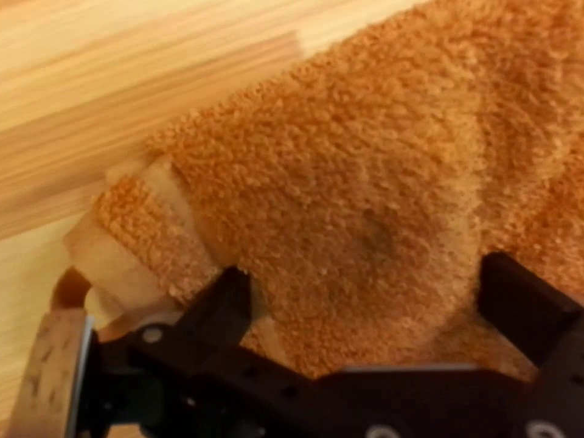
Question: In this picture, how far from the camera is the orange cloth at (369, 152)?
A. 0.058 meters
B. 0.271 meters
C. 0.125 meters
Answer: C

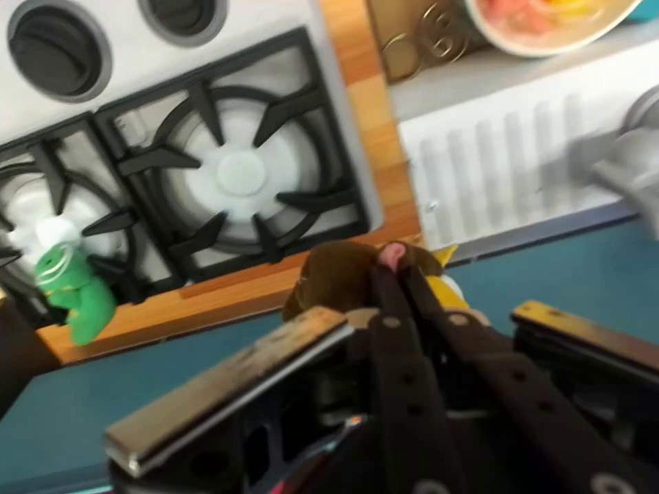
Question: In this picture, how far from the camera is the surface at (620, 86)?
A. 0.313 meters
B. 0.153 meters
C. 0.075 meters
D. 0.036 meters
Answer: A

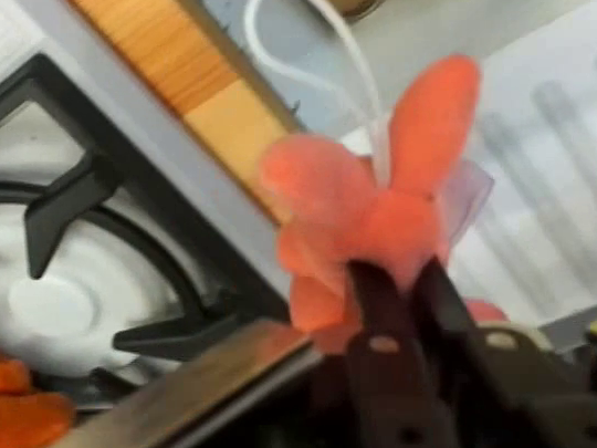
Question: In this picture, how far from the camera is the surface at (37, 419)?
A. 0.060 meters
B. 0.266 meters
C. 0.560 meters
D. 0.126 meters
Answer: B

